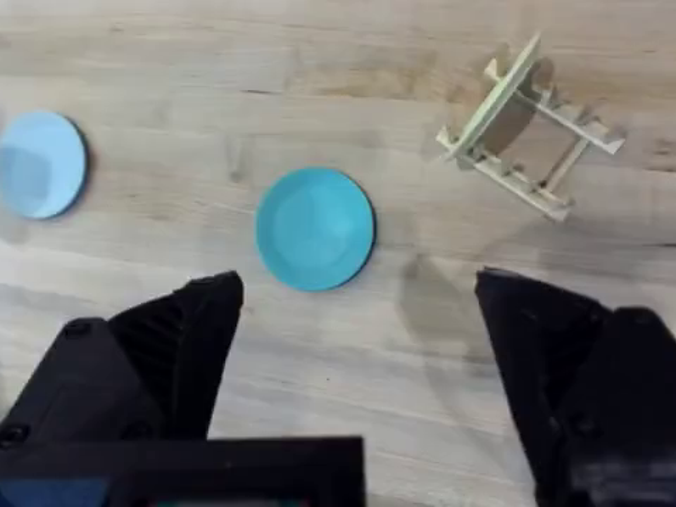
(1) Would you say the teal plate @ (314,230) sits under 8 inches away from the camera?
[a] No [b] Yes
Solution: [a]
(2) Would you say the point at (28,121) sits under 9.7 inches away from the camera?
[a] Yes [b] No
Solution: [b]
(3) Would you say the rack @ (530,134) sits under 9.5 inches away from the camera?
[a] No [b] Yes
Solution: [a]
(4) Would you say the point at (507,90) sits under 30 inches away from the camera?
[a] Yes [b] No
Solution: [a]
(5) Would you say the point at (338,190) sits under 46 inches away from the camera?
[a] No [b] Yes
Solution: [b]
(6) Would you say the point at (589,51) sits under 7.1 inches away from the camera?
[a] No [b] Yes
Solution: [a]
